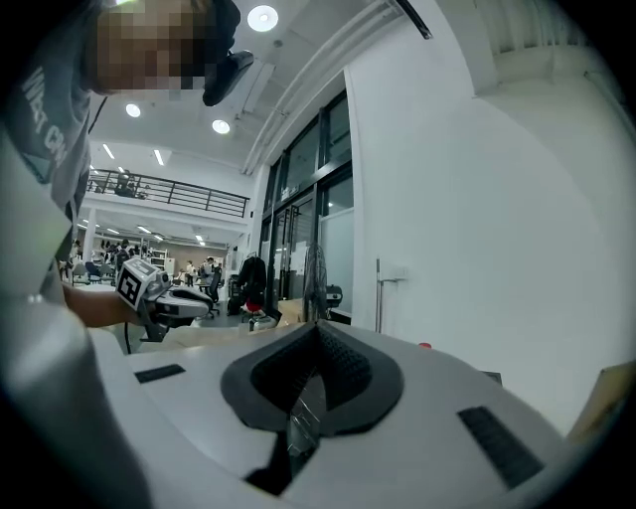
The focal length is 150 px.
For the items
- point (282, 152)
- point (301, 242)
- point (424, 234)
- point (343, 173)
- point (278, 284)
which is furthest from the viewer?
point (282, 152)

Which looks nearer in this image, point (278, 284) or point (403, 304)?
point (403, 304)

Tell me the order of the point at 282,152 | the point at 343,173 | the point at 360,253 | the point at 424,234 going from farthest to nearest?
the point at 282,152
the point at 343,173
the point at 360,253
the point at 424,234

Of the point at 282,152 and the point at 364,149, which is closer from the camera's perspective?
the point at 364,149

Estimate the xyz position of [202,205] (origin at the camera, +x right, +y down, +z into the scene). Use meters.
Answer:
(-3.916, -1.542, 4.178)

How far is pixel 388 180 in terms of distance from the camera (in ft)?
3.284

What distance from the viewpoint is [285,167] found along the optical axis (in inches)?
145.18

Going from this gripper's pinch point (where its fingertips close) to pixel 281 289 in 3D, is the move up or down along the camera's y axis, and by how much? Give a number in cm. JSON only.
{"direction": "down", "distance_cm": 66.1}

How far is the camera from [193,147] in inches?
138.93

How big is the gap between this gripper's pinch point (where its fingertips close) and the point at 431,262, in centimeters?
90.4

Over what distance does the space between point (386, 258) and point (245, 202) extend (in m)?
5.544

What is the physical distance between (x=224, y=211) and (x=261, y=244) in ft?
6.705

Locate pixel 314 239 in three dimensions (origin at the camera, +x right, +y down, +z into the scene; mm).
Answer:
(-71, -173, 2094)

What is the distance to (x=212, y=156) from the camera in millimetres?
4143

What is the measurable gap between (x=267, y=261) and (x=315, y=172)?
2329mm

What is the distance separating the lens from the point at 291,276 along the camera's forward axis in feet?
8.605

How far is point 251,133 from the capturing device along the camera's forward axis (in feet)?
11.814

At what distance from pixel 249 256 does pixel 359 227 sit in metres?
2.872

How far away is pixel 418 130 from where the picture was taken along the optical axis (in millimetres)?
791

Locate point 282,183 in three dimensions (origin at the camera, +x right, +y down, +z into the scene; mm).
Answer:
(-951, -1758, 3644)

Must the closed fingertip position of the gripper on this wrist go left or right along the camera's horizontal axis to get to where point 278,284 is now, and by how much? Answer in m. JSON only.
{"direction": "left", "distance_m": 0.790}

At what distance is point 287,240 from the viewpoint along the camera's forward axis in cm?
279.2

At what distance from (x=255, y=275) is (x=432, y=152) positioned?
10.983 ft

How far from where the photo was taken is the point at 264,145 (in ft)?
12.634

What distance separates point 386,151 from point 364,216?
561 millimetres

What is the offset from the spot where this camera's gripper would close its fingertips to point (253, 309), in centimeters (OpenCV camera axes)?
(-136.5, 116.5, 278.7)
